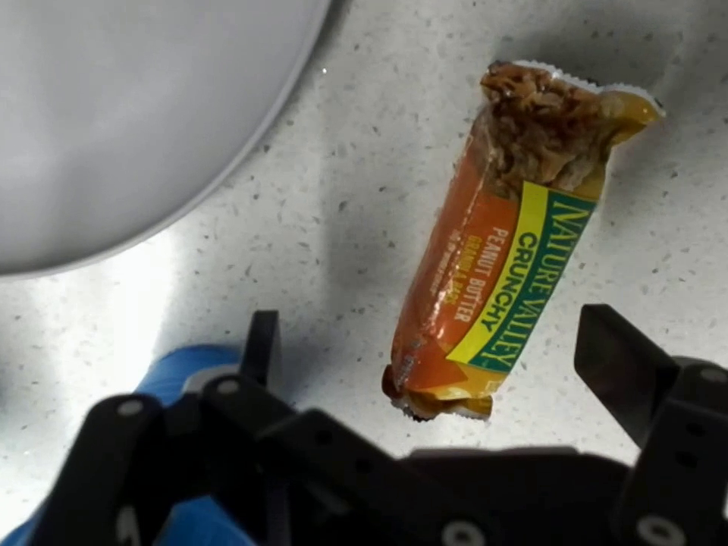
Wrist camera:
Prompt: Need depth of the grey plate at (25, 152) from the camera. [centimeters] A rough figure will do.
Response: Approx. 18cm.

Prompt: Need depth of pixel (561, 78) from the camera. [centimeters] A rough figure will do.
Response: Approx. 15cm.

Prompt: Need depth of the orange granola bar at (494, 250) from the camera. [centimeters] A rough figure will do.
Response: Approx. 16cm.

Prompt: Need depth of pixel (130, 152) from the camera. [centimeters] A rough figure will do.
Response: Approx. 18cm.

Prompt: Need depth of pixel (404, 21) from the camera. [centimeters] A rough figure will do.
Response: Approx. 17cm.

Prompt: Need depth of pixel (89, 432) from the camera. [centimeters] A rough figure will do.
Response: Approx. 10cm.

